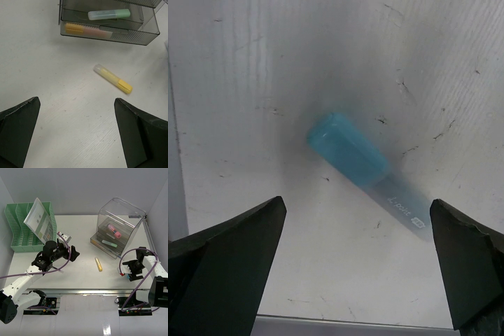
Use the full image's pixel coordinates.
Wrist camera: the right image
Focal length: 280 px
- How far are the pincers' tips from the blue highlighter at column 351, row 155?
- I estimate 26 millimeters.
